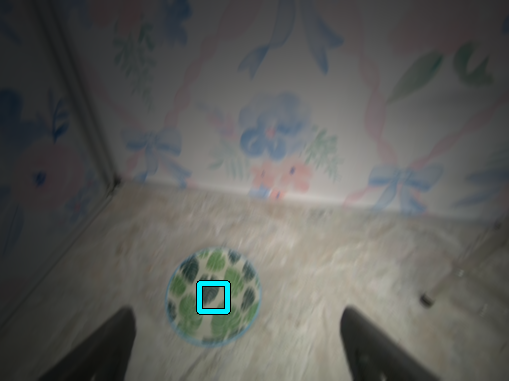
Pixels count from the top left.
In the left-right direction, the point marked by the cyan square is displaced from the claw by 3.7 cm to the left.
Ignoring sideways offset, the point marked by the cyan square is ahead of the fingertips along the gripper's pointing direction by 16.0 cm.
